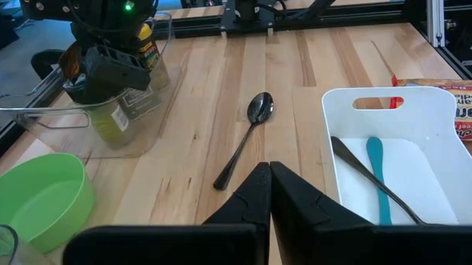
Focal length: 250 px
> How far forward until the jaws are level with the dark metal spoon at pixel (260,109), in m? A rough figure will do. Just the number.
0.27
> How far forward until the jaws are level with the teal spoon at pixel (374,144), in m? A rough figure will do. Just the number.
0.20
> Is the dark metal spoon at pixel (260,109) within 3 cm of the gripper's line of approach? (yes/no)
no
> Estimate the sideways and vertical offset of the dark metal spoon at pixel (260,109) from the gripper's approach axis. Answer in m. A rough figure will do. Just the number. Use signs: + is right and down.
0.01, 0.05
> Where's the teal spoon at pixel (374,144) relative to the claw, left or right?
right
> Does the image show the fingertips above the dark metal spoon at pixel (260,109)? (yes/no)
no
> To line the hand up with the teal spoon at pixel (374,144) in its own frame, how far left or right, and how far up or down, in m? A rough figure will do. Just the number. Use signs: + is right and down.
0.15, 0.08
